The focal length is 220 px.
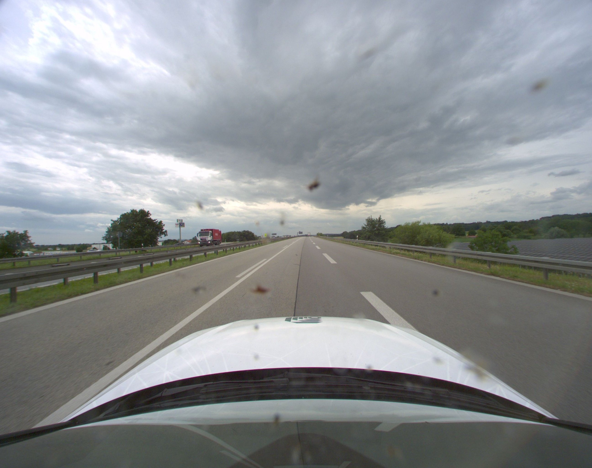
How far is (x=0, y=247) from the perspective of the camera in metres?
51.9

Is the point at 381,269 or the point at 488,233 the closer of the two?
the point at 381,269

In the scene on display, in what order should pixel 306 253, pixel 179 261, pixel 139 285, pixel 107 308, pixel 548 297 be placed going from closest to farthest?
pixel 107 308 → pixel 548 297 → pixel 139 285 → pixel 179 261 → pixel 306 253

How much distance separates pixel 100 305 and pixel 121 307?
2.16 feet

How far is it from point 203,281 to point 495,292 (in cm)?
815

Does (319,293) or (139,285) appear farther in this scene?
(139,285)

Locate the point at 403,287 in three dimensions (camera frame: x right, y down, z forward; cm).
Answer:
(285, 149, 609)

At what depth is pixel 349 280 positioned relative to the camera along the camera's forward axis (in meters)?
7.11

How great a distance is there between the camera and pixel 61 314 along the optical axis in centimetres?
418

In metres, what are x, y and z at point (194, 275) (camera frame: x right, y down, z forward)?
(-3.95, 1.57, 8.29)

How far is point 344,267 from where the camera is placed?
1008 cm

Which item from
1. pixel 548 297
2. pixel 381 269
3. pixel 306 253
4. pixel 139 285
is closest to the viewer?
pixel 548 297

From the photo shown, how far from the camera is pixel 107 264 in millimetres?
7248

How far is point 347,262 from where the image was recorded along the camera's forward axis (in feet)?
38.4

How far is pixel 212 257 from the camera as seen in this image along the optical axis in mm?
14404

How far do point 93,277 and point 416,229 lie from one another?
85.5ft

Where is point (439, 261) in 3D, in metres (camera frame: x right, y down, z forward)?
(6.74, 1.39, 10.75)

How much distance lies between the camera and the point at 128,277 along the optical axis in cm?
778

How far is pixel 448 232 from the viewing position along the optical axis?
73.4ft

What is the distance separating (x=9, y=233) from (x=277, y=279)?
85831 millimetres

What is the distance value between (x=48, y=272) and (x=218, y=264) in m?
6.13

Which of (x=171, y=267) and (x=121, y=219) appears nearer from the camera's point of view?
(x=171, y=267)

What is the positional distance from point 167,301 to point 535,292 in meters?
8.70
